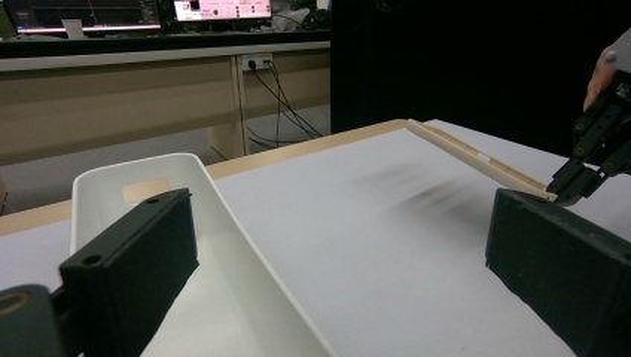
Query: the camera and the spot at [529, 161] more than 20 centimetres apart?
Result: yes
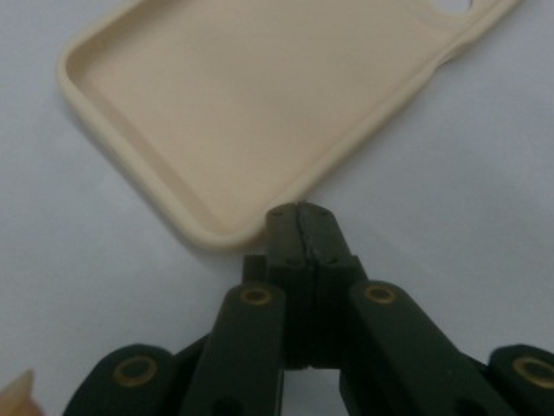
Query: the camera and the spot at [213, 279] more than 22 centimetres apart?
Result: no
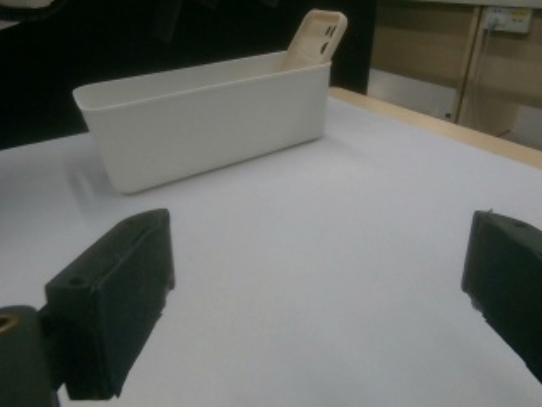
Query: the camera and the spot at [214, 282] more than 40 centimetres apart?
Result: no
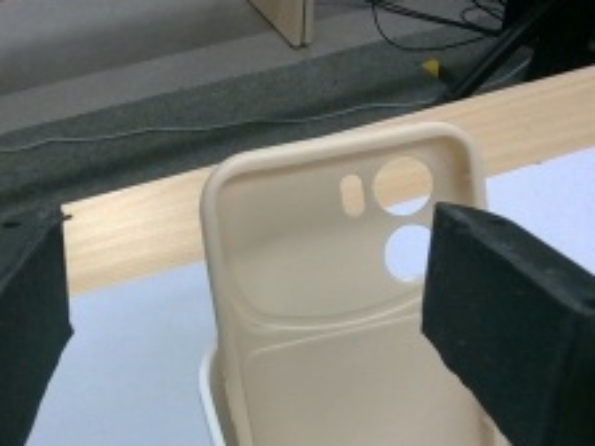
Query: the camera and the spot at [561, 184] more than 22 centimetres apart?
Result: yes
